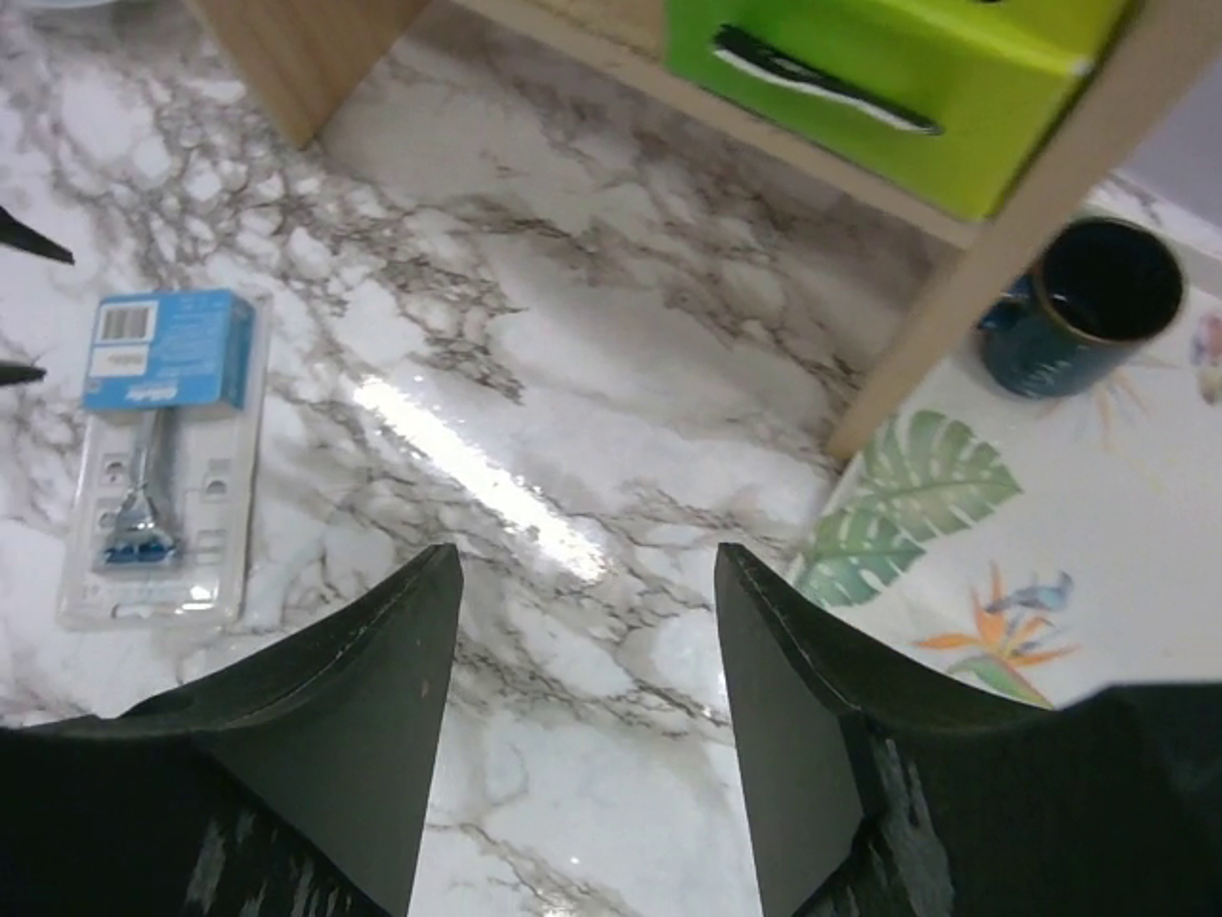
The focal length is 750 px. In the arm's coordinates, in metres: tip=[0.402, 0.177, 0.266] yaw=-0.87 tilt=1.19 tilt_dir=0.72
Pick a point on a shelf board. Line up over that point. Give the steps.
Shelf board: at (617, 37)
Spot straight below the gripper: (623, 650)
Offset right in the picture ≈ 0.007 m
Offset up in the picture ≈ 0.159 m
Picture right, in the arm's axes = (cos(yaw), sin(yaw)) = (cos(-0.87), sin(-0.87)) = (0.645, -0.764)
Picture up, in the arm's axes = (-sin(yaw), cos(yaw)) = (0.764, 0.645)
Move = offset right * picture right + offset up * picture up = 0.007 * (0.645, -0.764) + 0.159 * (0.764, 0.645) = (0.126, 0.097) m
Target = tip + move = (0.402, 0.177) + (0.126, 0.097) = (0.528, 0.274) m
Distance to move = sqrt(0.126^2 + 0.097^2) = 0.159 m
Lined up before moving (within 0.02 m)? 0.159 >= 0.02, so no
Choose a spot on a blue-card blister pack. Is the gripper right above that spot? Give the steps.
Blue-card blister pack: at (176, 367)
Spot straight below the gripper: (623, 650)
Offset right in the picture ≈ -0.247 m
Offset up in the picture ≈ 0.154 m
Picture right, in the arm's axes = (cos(yaw), sin(yaw)) = (cos(-0.87), sin(-0.87)) = (0.645, -0.764)
Picture up, in the arm's axes = (-sin(yaw), cos(yaw)) = (0.764, 0.645)
Move = offset right * picture right + offset up * picture up = -0.247 * (0.645, -0.764) + 0.154 * (0.764, 0.645) = (-0.042, 0.288) m
Target = tip + move = (0.402, 0.177) + (-0.042, 0.288) = (0.360, 0.465) m
Distance to move = sqrt((-0.042)^2 + 0.288^2) = 0.291 m
Lined up (within 0.02 m)? 0.291 >= 0.02, so no
